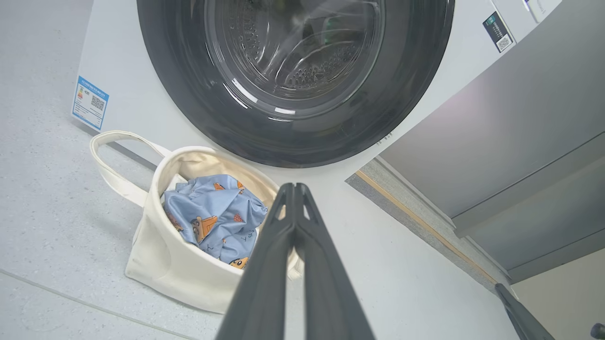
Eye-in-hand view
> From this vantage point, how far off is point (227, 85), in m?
approx. 0.446 m
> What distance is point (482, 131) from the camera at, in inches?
approx. 51.6 in
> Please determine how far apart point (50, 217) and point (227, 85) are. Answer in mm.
approx. 412 mm
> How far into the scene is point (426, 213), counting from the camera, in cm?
approx. 149.2 cm
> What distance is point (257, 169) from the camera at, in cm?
approx. 56.4 cm
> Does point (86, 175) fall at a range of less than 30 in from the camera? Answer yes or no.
yes
